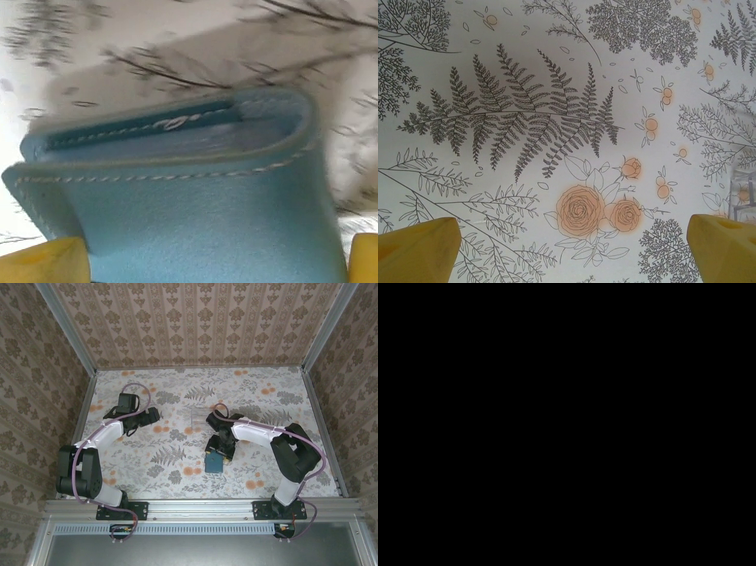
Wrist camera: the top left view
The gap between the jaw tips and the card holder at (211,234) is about 7 mm.
